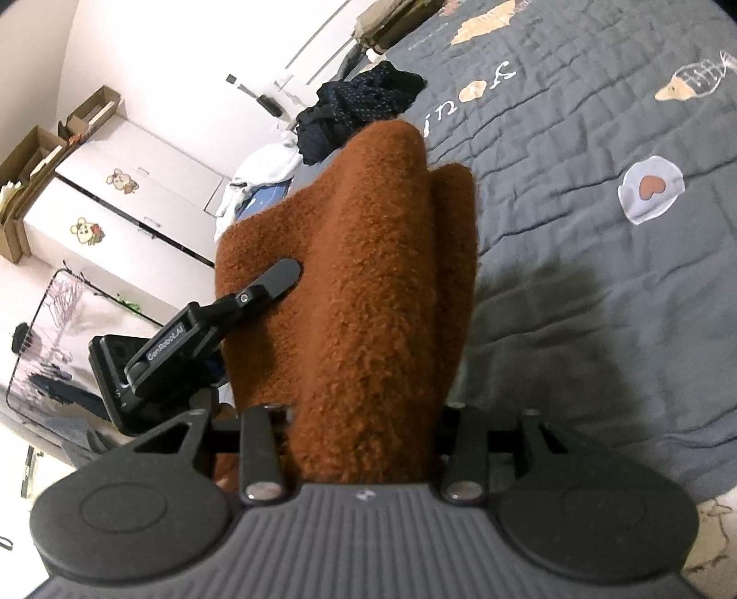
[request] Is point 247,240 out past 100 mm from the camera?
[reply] Yep
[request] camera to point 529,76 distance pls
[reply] About 361 mm
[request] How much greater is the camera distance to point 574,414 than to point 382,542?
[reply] About 134 mm
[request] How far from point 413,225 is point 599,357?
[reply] About 162 mm
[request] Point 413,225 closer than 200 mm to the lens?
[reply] Yep
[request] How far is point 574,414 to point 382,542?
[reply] About 186 mm
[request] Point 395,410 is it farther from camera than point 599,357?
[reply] Nope
